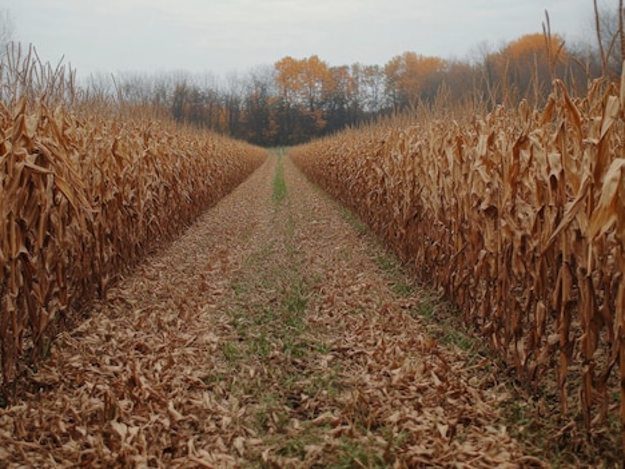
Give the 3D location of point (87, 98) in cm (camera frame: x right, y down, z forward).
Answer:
(-339, -206, 826)

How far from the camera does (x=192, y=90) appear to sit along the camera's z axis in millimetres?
59039

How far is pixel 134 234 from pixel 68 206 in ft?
8.98

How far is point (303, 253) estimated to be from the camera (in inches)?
369

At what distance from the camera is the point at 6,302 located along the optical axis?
3727 millimetres

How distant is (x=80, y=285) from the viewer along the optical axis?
5592 mm

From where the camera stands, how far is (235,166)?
24.6 meters

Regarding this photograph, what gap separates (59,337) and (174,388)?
1.45 meters

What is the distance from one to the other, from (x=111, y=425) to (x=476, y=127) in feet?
16.3

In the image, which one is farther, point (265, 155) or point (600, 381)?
point (265, 155)

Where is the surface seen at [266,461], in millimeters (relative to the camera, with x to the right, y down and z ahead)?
(-274, 1345, 3302)

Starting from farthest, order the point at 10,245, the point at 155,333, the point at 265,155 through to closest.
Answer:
the point at 265,155
the point at 155,333
the point at 10,245

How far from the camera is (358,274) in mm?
7789

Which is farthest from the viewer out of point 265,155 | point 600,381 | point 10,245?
point 265,155

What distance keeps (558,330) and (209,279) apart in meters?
4.98

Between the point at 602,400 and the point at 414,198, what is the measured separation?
4.76 meters

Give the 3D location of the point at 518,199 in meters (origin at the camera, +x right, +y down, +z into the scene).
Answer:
(1.57, -0.27, 4.36)

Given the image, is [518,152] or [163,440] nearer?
[163,440]

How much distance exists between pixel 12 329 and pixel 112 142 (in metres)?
3.66

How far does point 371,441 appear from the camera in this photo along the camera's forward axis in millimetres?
3498

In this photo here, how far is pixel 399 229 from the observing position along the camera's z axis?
328 inches

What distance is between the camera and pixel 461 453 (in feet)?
10.9

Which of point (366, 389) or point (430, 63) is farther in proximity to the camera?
point (430, 63)
